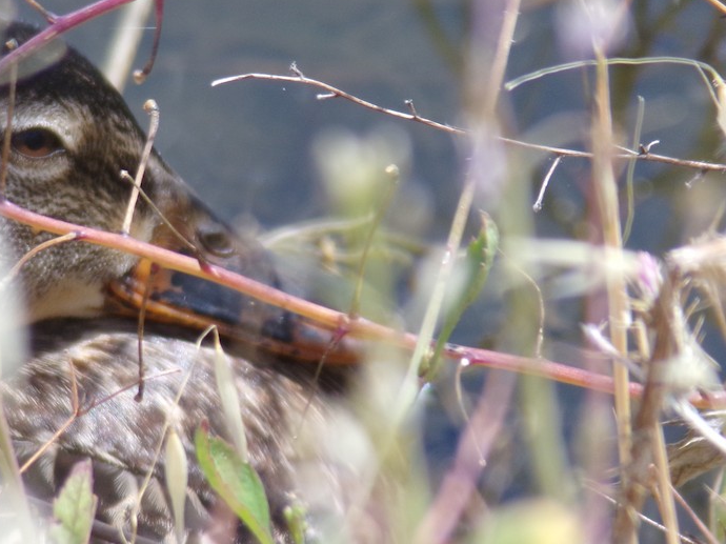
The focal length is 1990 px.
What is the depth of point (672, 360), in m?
0.345
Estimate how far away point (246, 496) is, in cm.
37.3
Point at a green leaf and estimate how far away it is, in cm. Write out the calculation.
Pixel: (466, 287)
Edges: (425, 380), (493, 222)
Size in pixels = √((493 − 425)² + (380 − 222)²) = 172 px
Actual size ≈ 3.4 cm
Distance from the camera = focal length × actual size ÷ size in pixels = 1990 × 3.4 ÷ 172 = 39.3 cm
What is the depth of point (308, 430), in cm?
57.1
